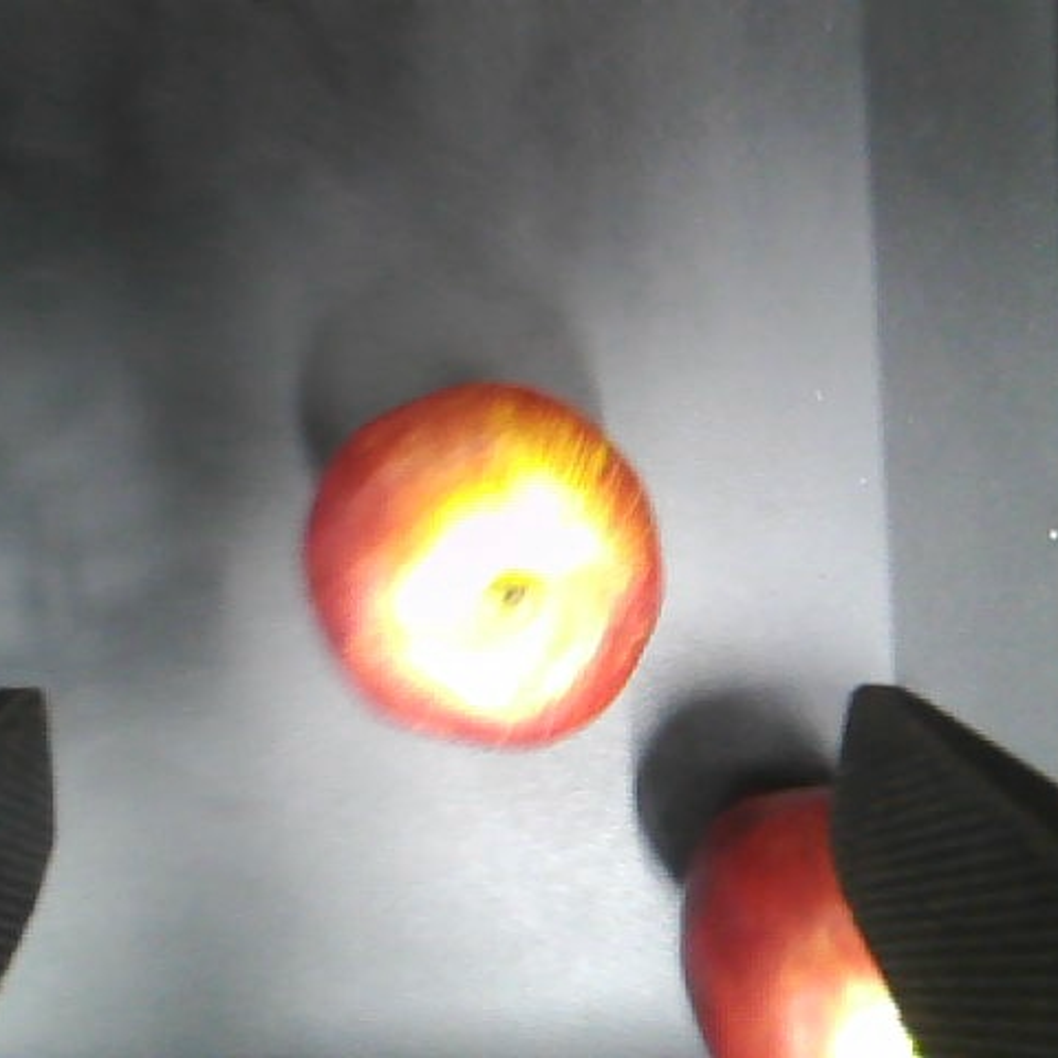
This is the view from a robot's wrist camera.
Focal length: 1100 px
How wide is the lighter red apple @ 483,567, so I know how far to open the claw?
A. 3.1 cm
B. 27.0 cm
C. 6.4 cm
D. 13.1 cm
-> C
Distance of the lighter red apple @ 483,567 from the lens?
A. 6.5 cm
B. 18.8 cm
C. 3.8 cm
D. 11.0 cm
-> B
